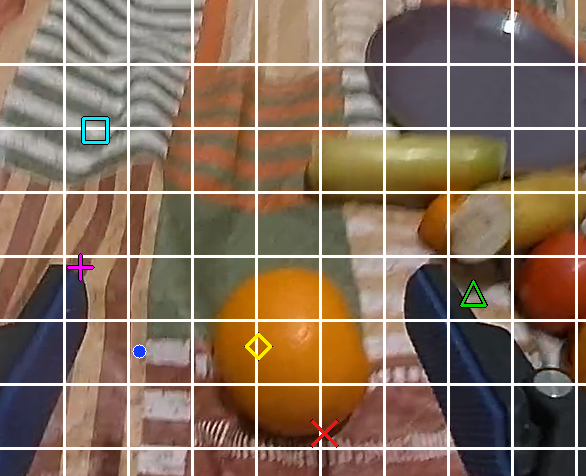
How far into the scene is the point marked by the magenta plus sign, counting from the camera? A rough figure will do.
It's 236 mm away.
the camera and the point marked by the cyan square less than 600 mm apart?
Yes.
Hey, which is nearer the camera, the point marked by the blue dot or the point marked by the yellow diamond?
Pretty sure it's the point marked by the yellow diamond.
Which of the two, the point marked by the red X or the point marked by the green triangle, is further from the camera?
Farther: the point marked by the green triangle
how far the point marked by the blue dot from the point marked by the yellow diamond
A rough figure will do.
They're about 62 mm apart.
